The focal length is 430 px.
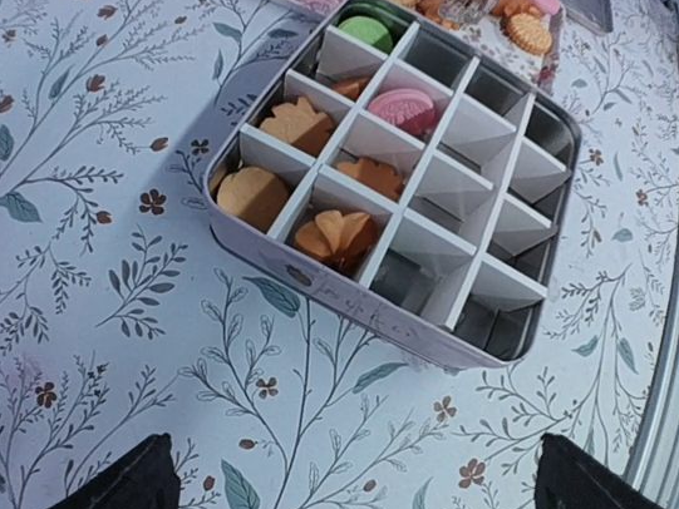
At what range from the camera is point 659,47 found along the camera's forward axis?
0.424 metres

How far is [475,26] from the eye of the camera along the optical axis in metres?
0.327

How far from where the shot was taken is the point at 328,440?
21.8cm

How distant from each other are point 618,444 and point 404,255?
22.2 cm

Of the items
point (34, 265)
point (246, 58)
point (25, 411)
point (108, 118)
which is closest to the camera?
point (25, 411)

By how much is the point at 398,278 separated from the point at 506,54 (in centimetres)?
23.2

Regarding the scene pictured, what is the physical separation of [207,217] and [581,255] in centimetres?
26.4

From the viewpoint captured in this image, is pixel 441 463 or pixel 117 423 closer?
pixel 117 423

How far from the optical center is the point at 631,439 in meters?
0.254

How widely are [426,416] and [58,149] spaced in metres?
0.280

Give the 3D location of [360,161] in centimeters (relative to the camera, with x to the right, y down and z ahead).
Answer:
(1.3, -5.6, 25.1)

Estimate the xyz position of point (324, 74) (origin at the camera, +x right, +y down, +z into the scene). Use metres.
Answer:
(-0.011, -0.119, 0.266)

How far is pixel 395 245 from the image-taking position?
0.236 m

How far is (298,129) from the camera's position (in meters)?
0.228

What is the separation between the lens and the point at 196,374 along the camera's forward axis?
21.4cm

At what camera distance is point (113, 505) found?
6.5 cm

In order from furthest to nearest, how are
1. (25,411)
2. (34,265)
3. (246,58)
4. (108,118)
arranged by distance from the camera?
1. (246,58)
2. (108,118)
3. (34,265)
4. (25,411)

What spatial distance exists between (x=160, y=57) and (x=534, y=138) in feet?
0.885

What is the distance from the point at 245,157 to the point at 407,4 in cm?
20.1

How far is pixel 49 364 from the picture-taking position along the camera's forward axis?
0.644 feet

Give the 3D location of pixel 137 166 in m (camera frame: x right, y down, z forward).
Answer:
(-0.123, -0.053, 0.238)

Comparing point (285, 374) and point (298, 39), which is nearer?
point (285, 374)

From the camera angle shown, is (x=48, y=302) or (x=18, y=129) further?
(x=18, y=129)
